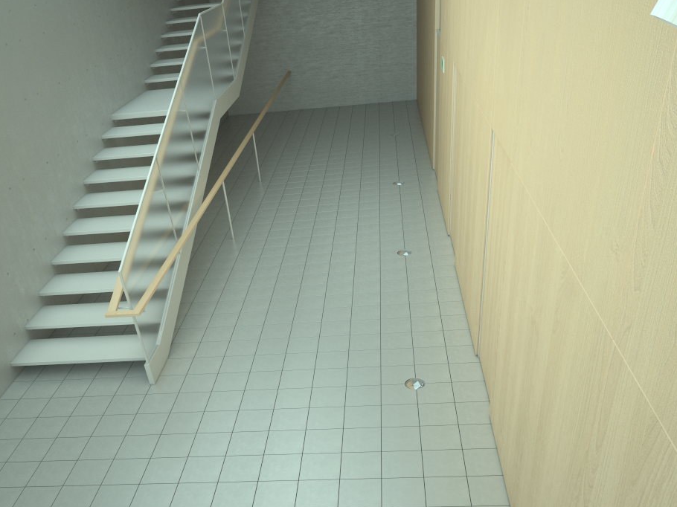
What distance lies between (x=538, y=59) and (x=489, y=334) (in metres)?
2.37

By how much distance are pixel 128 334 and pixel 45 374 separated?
3.09 feet

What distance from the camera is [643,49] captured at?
7.41 ft

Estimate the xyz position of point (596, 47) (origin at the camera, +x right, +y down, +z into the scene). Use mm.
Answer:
(979, -744, 2752)

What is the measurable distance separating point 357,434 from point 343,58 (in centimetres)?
1324

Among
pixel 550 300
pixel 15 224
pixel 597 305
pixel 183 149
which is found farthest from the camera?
pixel 183 149

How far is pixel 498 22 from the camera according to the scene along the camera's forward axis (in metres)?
5.09

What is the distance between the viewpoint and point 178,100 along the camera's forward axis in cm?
808

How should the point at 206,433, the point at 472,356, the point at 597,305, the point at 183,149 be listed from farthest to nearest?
1. the point at 183,149
2. the point at 472,356
3. the point at 206,433
4. the point at 597,305

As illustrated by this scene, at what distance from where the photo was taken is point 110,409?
5750 millimetres

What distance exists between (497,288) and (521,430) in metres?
1.45

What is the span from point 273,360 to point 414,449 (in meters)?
1.99

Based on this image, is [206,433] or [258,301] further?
[258,301]

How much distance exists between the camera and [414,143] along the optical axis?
44.3 feet

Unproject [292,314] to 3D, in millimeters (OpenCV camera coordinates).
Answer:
(-516, 666, 7256)

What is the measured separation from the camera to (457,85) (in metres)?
8.10

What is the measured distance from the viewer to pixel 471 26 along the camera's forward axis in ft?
21.6

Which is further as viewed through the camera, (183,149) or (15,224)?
(183,149)

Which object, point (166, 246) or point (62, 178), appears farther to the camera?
point (62, 178)

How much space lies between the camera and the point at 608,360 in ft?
7.81

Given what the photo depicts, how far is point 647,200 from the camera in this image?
2126 mm

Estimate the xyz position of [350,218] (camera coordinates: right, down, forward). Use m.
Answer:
(0.17, -0.49, 9.96)

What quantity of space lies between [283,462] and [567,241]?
114 inches
